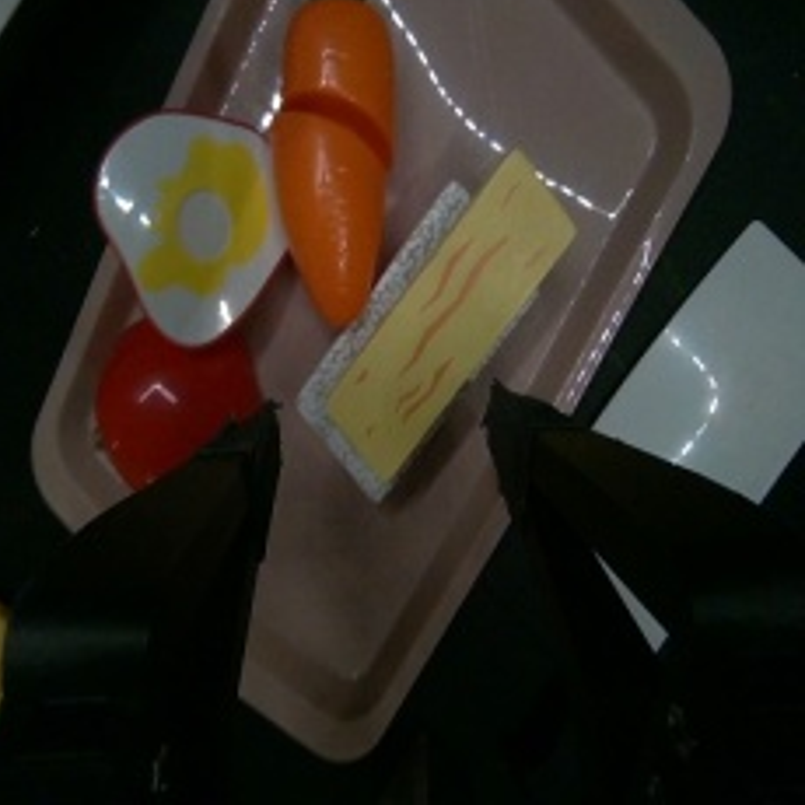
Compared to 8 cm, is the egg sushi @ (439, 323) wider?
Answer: nope
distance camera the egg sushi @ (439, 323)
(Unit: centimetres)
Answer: 15 cm from the camera.
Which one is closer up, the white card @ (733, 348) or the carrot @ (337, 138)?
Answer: Closer: the carrot
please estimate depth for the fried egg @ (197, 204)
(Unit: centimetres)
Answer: It's about 16 cm away.
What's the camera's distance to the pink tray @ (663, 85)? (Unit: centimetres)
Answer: 17 cm or so.
